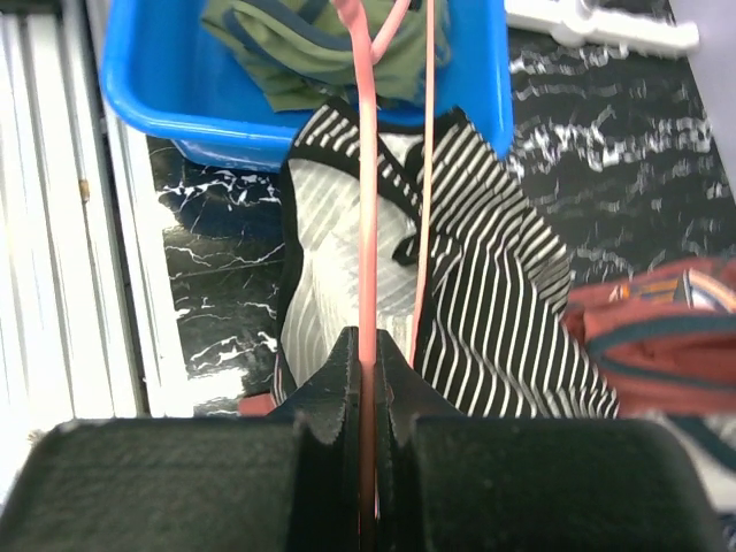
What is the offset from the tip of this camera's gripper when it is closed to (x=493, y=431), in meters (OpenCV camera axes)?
(0.011, -0.008, -0.116)

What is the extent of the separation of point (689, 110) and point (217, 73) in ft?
1.979

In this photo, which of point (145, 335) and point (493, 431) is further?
point (145, 335)

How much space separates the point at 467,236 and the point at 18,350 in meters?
0.378

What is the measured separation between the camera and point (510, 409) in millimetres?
302

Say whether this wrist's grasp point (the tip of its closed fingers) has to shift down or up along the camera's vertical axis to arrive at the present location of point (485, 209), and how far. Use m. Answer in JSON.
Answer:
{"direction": "up", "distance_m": 0.076}

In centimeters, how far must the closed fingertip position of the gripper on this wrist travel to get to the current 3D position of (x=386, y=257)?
17.2

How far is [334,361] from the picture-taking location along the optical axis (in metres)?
0.112

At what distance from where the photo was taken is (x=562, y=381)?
0.330 meters

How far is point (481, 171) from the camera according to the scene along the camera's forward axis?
0.349 m

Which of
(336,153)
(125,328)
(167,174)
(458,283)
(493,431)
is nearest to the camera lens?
(493,431)

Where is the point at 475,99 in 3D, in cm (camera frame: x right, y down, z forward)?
(9.4, -16.5, 40.7)

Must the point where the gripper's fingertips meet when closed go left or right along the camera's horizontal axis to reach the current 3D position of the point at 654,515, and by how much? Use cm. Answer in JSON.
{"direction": "right", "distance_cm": 2.1}

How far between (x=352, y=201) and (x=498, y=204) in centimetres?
12.4

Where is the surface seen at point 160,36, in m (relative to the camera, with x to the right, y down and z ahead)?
(-0.169, -0.195, 0.356)

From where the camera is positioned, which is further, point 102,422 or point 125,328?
point 125,328

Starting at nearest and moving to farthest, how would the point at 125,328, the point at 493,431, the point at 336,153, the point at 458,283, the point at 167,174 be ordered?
1. the point at 493,431
2. the point at 336,153
3. the point at 458,283
4. the point at 125,328
5. the point at 167,174

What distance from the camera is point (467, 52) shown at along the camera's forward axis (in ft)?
1.389

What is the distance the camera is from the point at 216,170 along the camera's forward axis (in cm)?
43.3

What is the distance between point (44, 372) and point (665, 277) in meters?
0.556

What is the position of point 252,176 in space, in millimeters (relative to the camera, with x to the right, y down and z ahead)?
(-118, -102, 440)

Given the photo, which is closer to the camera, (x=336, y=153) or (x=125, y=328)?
(x=336, y=153)

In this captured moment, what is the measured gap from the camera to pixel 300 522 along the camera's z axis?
3.9 cm

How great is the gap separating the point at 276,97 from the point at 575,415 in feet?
1.265

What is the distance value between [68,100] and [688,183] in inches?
28.07

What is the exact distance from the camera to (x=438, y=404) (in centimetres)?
8.5

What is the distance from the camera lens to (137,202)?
41.1 cm
